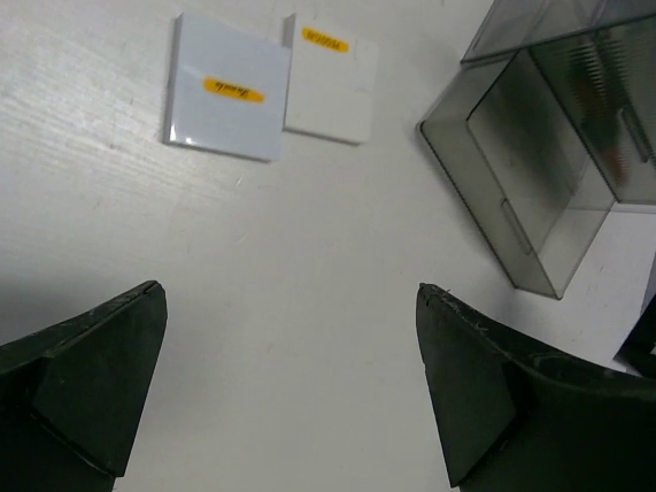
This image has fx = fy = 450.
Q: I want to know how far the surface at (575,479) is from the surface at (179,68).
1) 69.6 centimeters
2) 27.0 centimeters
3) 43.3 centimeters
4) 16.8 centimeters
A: 2)
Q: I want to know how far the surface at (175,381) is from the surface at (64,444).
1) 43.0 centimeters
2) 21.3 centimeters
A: 2)
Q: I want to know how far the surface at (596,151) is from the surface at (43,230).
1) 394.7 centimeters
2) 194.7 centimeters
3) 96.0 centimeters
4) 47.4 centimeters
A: 4)
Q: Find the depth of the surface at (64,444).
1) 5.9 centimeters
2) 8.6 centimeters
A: 2)
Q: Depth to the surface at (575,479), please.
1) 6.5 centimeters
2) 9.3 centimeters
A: 1)
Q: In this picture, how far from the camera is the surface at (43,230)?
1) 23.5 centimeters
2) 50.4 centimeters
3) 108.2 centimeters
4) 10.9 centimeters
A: 1)
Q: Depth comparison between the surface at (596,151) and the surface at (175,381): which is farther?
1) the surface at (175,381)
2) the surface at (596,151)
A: 2)
